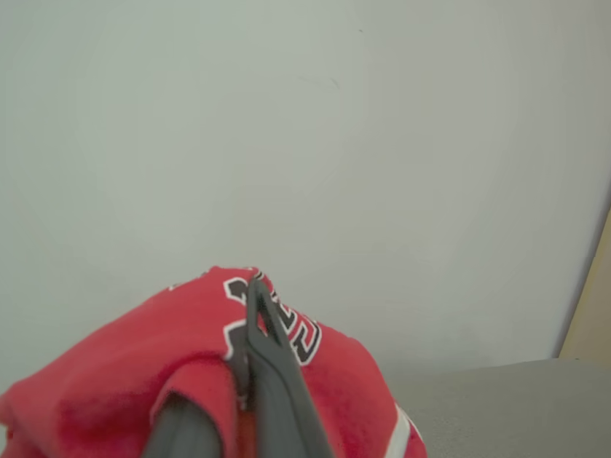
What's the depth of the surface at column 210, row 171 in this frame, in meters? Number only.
0.625
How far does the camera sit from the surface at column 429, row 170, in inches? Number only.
31.5
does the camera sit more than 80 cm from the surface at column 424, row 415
No
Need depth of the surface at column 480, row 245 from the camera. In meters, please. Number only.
0.888
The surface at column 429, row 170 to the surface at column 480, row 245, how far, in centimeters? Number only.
23.0
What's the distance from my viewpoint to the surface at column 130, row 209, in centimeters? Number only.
57.6
